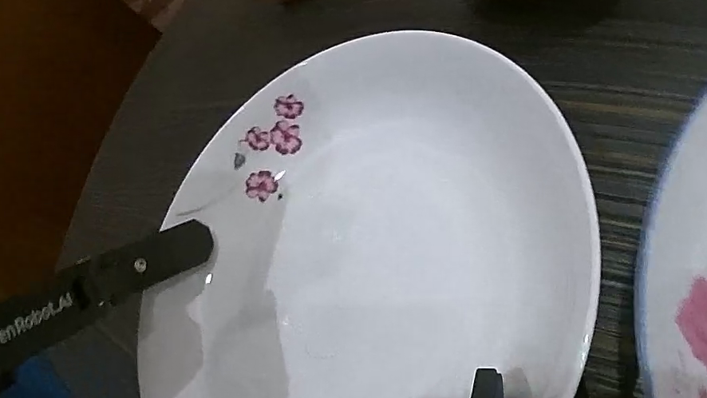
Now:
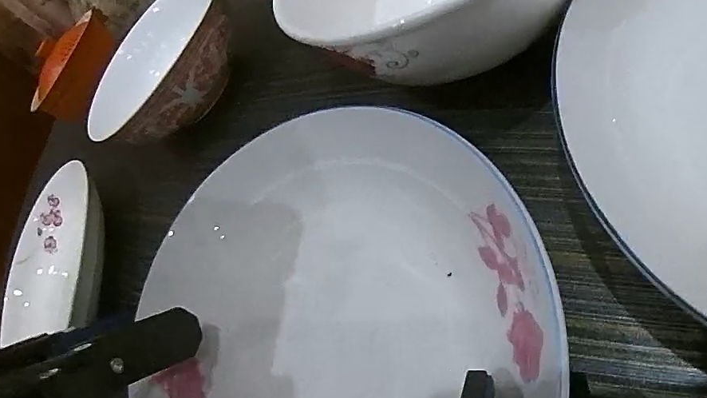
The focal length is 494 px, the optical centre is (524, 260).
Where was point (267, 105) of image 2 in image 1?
out of view
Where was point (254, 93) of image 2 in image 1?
out of view
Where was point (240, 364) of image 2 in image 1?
out of view
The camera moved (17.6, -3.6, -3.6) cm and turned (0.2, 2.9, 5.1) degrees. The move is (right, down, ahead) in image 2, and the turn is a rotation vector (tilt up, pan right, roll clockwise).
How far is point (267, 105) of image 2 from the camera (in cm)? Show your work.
Match in image 1: out of view, so can't triangulate
Estimated depth ~ 20.7 cm
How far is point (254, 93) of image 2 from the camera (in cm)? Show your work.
Match in image 1: out of view, so can't triangulate
Estimated depth ~ 21.4 cm
